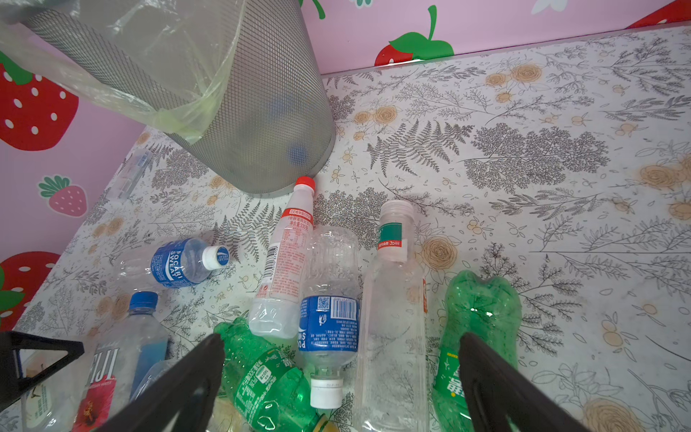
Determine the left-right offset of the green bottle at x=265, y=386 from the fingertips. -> Left 6.9 cm
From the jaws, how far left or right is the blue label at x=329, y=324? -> Left 0.9 cm
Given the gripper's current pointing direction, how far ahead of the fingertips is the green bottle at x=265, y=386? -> 7.0 cm
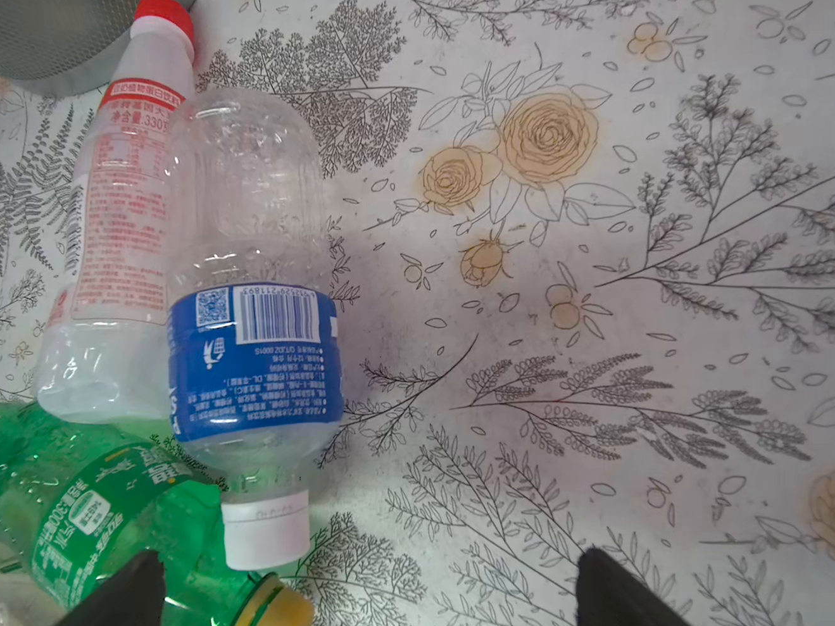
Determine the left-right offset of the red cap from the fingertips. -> Left 10.8 cm
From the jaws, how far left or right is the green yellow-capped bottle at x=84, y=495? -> Left 10.1 cm
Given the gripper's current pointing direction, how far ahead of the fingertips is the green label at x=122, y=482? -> 5.7 cm
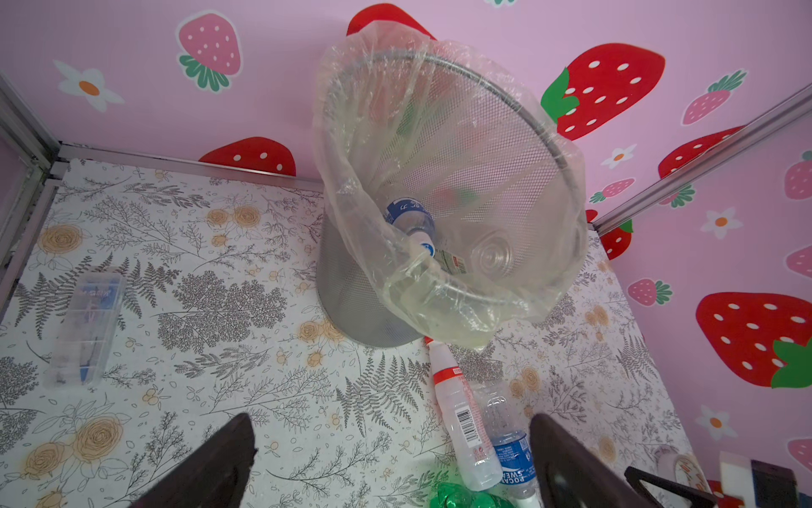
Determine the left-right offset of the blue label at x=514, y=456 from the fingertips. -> Right 16.9 cm
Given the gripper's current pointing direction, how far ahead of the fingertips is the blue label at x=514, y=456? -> 17.9 cm
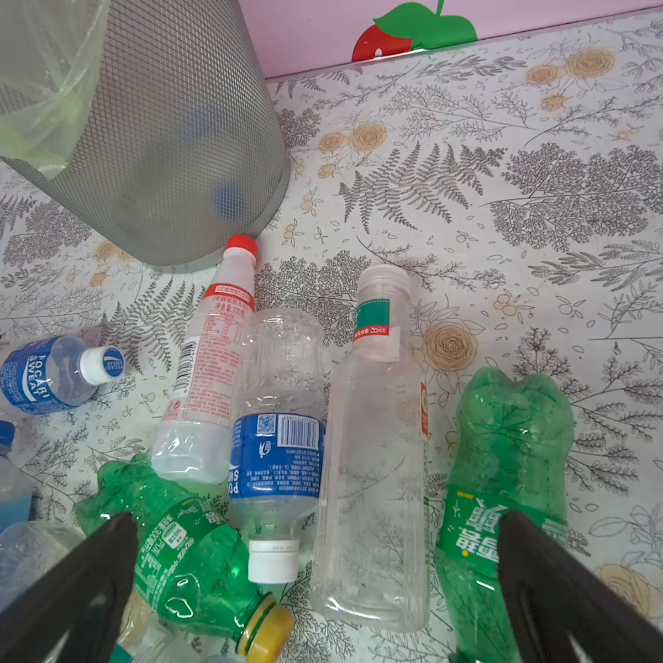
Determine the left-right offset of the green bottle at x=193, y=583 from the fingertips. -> Left 7.0 cm
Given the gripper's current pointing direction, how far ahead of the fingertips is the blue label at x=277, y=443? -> 11.1 cm
